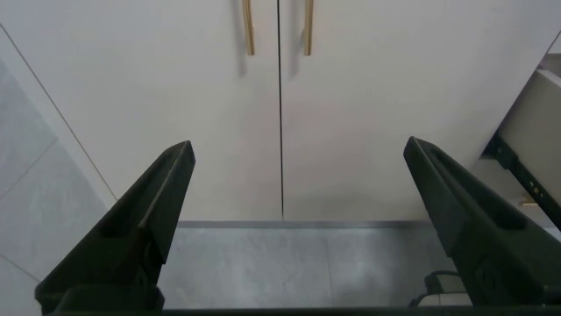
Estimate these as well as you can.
Measured from the camera, the cabinet doors at (368, 114) is five hundred nine millimetres away.
The spot at (287, 218) sits seven hundred forty-eight millimetres from the camera.
The distance from the spot at (484, 140) to the spot at (36, 145) is eight hundred forty-two millimetres.
From the lens, the spot at (23, 215) is about four hundred ninety millimetres away.
Subtracting the depth of the spot at (484, 140) from that of the spot at (500, 190) gives one hundred four millimetres.
Between the spot at (357, 17) and the spot at (36, 145), the more distant from the lens is the spot at (36, 145).
